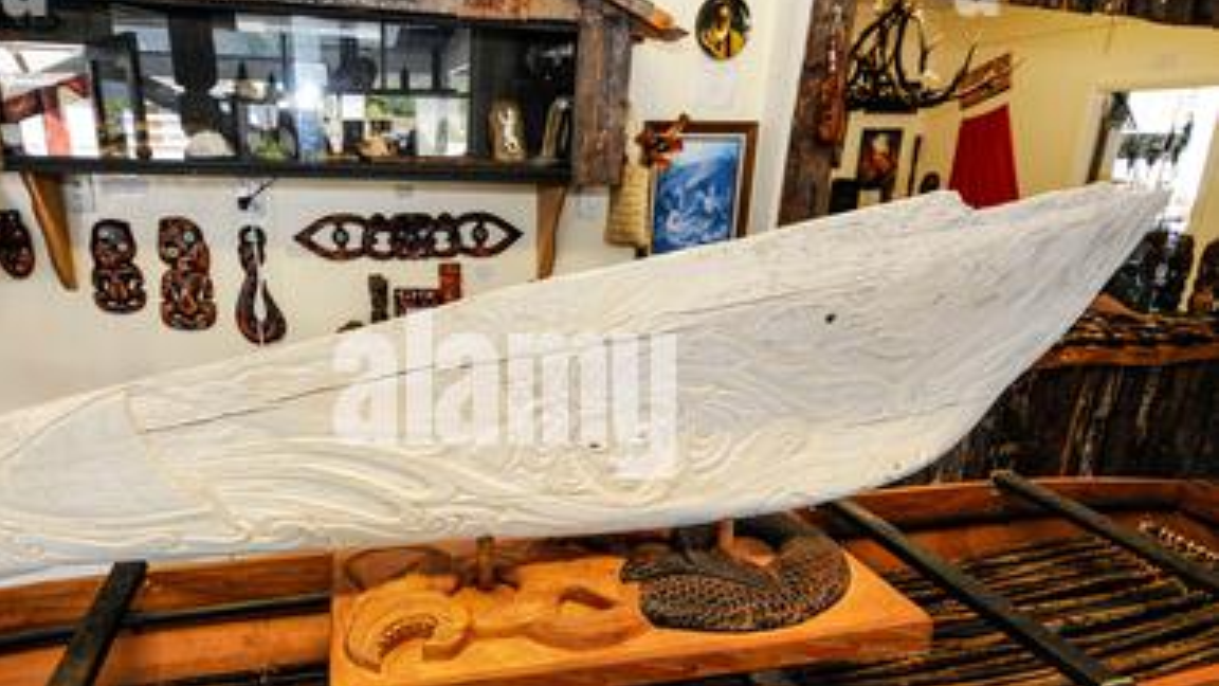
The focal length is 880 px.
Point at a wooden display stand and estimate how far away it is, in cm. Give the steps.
Location: (560, 633)
Edges: (331, 639), (928, 627)
Size in the image = sqrt((928 - 331)**2 + (639 - 627)**2) = 597 px
True size ~ 77.3 cm
Distance from the camera = focal length * true size / size in the image = 880 * 77.3 / 597 = 113.9 cm
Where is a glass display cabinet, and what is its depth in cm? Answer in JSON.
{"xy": [280, 93], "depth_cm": 203.5}
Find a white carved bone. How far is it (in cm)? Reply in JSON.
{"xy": [753, 408], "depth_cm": 122.3}
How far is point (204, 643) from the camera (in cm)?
142.4
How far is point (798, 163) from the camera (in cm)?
232.4
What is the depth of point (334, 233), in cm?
227.5
